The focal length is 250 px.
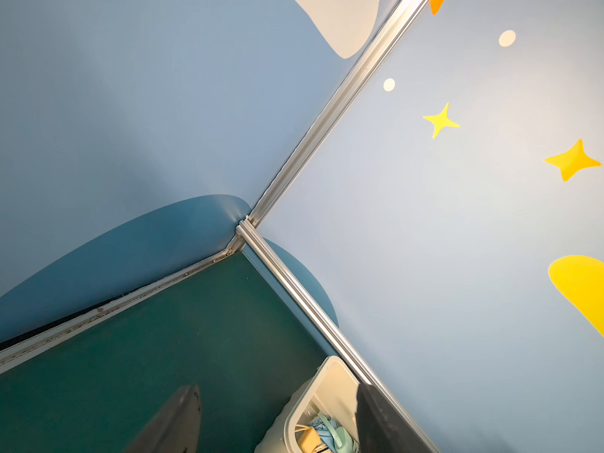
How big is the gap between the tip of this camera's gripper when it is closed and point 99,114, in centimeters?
25.4

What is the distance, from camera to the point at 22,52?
0.151 meters

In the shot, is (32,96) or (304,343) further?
(304,343)

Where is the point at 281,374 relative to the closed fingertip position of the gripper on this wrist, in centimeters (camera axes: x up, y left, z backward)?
(-24.8, 3.7, -44.5)

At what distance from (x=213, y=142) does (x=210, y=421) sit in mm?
416

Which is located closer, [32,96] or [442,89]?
[32,96]

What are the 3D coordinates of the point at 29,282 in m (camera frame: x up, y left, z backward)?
(-0.065, 0.337, -0.279)

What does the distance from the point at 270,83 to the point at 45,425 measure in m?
0.503

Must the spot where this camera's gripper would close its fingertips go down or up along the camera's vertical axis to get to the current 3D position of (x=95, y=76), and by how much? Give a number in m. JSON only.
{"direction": "up", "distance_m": 0.166}

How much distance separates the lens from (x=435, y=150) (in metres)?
0.510

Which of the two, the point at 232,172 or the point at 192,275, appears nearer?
the point at 232,172

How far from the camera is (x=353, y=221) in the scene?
599mm

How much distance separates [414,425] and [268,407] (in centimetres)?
39.6

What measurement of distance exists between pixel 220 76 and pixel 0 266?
30.4 centimetres

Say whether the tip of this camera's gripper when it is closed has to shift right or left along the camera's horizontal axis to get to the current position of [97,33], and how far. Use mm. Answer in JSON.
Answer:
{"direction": "left", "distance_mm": 138}

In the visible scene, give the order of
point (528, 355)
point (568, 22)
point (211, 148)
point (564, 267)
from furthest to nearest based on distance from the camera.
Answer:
1. point (528, 355)
2. point (564, 267)
3. point (568, 22)
4. point (211, 148)

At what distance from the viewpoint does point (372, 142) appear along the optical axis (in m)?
0.546

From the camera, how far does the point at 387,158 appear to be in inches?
21.39

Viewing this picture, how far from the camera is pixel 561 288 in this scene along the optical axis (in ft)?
1.575

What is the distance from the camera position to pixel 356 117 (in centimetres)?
54.7

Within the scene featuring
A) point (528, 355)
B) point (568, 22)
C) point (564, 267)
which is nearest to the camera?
point (568, 22)

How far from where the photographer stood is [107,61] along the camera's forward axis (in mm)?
190

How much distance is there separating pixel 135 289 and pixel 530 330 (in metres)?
0.762

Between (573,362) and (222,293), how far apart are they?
685mm

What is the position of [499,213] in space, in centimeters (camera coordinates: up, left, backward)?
(2.1, -35.1, -49.2)

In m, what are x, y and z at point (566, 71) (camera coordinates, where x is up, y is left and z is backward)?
(0.216, -0.390, -0.429)

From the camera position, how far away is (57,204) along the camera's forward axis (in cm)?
23.7
